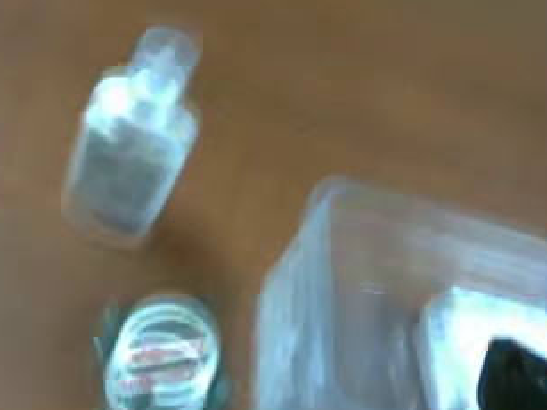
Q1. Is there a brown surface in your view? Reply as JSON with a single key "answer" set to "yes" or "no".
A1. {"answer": "yes"}

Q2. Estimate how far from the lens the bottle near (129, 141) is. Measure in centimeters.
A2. Approx. 30.5 centimetres.

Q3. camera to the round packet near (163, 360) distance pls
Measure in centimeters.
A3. Approx. 31.3 centimetres.

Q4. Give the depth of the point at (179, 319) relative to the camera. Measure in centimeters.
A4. Approx. 33.0 centimetres.

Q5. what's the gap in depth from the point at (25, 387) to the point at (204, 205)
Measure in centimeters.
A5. Approx. 11.1 centimetres.

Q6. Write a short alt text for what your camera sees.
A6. Blurry view of small items on a wooden surface

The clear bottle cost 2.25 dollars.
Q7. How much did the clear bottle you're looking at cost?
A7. The clear bottle cost 2.25 dollars.

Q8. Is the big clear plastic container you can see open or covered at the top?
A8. Open

